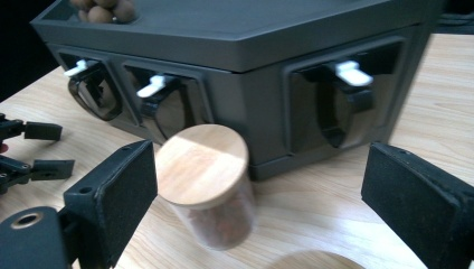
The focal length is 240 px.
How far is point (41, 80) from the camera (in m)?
0.498
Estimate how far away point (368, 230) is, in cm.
19.7
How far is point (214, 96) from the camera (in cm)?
17.4
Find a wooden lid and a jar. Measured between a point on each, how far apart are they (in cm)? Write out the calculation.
Wooden lid: at (202, 156), depth ≈ 16.7 cm
Jar: at (205, 185), depth ≈ 15.0 cm
Gap across the image ≈ 1.7 cm
Depth gap = 16.7 - 15.0 = 1.7 cm
Straight-line distance = √(gap across the image² + depth gap²) = √(1.7² + 1.7²) = 2.4 cm
